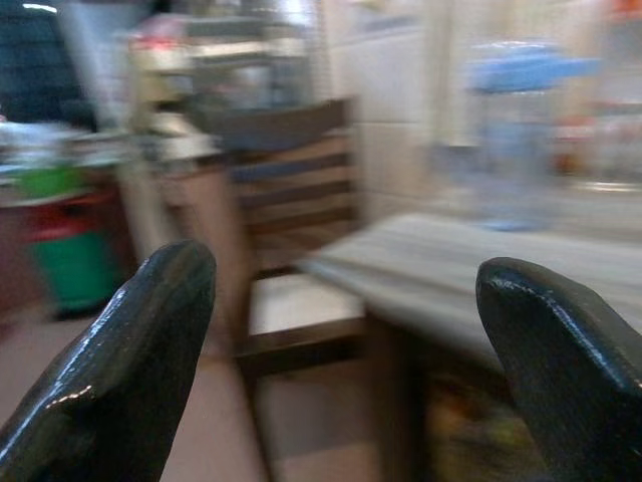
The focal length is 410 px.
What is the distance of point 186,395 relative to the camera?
0.082 meters

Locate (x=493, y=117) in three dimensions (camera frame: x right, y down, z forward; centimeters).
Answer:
(18.6, -13.5, 45.1)

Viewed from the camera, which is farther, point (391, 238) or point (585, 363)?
point (391, 238)

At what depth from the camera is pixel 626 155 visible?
0.571 m

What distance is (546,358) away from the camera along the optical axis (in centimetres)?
7.4

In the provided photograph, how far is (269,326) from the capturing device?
884 mm

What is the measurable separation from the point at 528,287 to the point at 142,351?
71 mm

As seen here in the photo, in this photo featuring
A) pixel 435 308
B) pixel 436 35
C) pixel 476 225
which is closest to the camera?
pixel 435 308

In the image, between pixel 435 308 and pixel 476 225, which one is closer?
pixel 435 308

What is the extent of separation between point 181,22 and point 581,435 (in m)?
1.158

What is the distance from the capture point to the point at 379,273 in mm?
417

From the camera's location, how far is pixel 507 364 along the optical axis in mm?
89

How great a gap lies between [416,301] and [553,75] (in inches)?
10.36

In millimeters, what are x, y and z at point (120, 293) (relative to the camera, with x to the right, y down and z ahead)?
(-36, 9, 73)

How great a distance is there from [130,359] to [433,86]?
1.063 metres

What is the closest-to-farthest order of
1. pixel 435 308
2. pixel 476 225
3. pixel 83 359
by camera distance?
pixel 83 359, pixel 435 308, pixel 476 225

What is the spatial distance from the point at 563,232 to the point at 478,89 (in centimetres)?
18.1

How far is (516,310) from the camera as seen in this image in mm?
85

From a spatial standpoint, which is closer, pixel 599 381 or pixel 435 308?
pixel 599 381

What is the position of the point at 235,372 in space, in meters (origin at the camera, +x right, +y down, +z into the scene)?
(-0.181, 0.269, 0.839)

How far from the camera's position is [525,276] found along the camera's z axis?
0.276 ft

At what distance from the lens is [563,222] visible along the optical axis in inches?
17.56

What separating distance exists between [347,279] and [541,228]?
0.217m
